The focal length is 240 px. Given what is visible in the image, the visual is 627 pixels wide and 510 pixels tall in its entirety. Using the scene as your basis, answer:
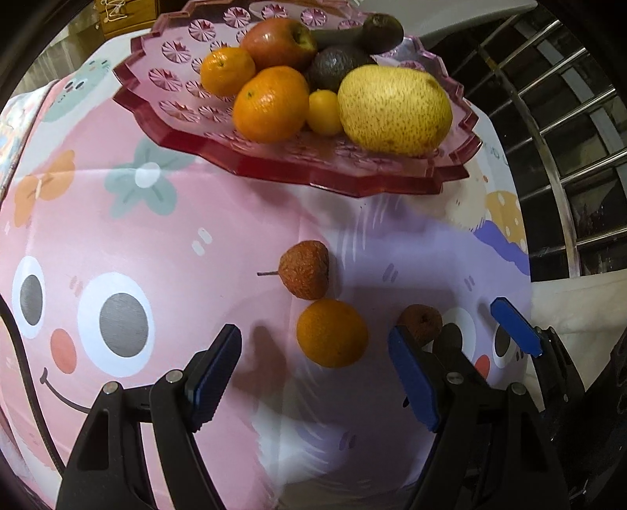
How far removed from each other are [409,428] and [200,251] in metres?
0.205

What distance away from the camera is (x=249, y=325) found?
0.451 ft

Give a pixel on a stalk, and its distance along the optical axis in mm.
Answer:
(268,273), 145 mm

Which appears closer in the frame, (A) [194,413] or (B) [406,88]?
(A) [194,413]

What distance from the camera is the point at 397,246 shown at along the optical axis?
6.82 inches

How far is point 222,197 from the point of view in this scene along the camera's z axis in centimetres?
14.5

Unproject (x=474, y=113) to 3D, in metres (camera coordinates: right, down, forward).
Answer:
(0.133, -0.125, 0.134)

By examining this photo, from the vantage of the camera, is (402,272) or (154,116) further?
(402,272)

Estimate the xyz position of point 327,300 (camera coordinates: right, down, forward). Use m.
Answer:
(0.008, 0.018, 0.129)

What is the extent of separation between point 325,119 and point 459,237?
157 millimetres

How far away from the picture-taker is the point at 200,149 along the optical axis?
7.8 centimetres

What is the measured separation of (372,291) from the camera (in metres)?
0.162

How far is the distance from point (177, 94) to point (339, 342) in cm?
18.0

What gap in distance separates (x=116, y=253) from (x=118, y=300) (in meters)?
0.031

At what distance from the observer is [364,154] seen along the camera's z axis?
0.142 m

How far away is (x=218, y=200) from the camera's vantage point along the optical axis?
0.473ft

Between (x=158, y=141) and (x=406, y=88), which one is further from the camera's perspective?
(x=406, y=88)

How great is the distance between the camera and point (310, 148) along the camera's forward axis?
14.1 centimetres

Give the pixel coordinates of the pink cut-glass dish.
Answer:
[169,98]
